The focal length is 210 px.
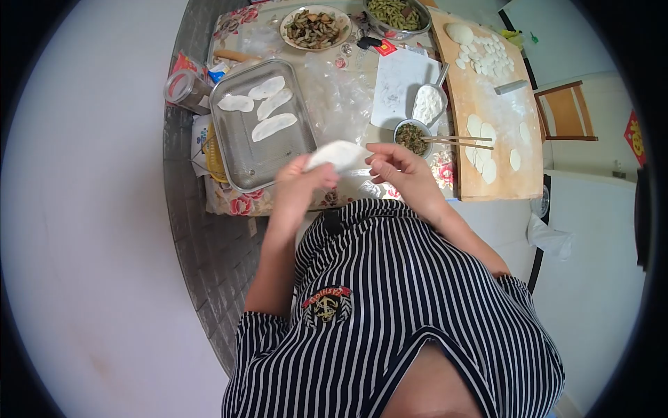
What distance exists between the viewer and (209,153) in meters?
0.484

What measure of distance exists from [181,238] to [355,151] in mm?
459

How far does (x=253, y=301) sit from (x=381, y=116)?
55.4 centimetres

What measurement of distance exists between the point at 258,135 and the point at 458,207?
203.6cm

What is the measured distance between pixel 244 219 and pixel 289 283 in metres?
0.671

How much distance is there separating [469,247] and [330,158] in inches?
10.45

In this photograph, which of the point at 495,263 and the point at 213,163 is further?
the point at 213,163

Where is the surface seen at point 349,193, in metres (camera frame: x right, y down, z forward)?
(0.067, -0.060, 0.577)

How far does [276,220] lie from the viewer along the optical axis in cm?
31.3

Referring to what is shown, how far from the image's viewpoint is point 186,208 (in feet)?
1.577

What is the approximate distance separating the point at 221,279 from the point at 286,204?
497 millimetres

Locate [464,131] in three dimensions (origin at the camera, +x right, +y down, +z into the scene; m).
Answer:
(0.428, -0.260, 0.516)

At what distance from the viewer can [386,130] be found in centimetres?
55.5

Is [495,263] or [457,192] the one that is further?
[457,192]

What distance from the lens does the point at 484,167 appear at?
0.530 metres

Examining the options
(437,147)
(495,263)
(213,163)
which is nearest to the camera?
(495,263)

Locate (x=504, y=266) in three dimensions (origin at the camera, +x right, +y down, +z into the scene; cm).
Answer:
(33.0, 9.2, 28.1)

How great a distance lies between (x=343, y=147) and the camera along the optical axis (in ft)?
1.057

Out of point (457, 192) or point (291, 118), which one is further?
point (457, 192)

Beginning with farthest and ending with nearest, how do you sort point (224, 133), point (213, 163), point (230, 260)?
point (230, 260) → point (213, 163) → point (224, 133)

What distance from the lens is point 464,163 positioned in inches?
20.97

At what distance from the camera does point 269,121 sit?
46.1 centimetres

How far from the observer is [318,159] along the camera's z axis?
1.080 ft
